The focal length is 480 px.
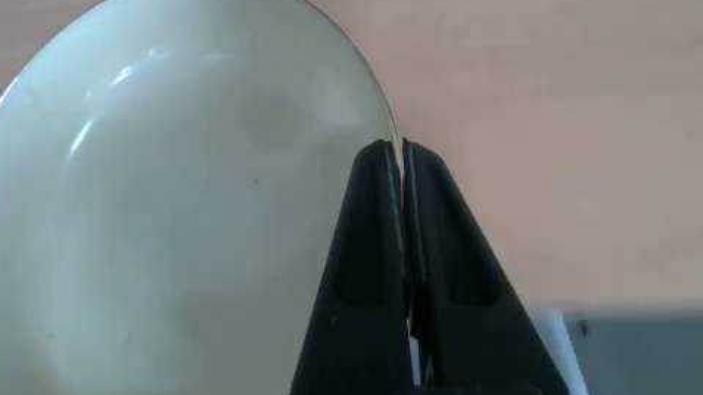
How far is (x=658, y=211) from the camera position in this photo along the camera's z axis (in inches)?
7.17

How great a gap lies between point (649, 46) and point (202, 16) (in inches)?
7.31

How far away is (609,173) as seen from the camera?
0.19 metres

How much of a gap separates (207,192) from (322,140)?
43 mm

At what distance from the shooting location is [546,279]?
0.18m

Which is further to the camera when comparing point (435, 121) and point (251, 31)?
point (435, 121)

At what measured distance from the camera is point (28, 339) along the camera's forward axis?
155 mm

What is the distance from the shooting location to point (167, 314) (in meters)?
0.16

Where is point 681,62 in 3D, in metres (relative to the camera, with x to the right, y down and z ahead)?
(0.141, -0.058, 0.200)

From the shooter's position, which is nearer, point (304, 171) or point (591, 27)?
point (304, 171)

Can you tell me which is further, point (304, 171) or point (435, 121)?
point (435, 121)

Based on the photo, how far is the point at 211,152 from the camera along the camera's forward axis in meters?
0.17

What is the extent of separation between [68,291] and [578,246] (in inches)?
7.13

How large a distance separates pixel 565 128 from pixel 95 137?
7.18 inches

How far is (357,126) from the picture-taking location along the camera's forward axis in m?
0.15

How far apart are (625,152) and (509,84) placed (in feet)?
0.18

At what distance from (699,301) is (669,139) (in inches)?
2.51

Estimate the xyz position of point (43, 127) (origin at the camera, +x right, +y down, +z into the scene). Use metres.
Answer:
(-0.105, -0.024, 0.167)

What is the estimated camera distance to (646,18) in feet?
0.69

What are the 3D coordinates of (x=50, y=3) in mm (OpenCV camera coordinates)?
(-180, -117, 288)

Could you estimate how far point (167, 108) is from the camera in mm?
169
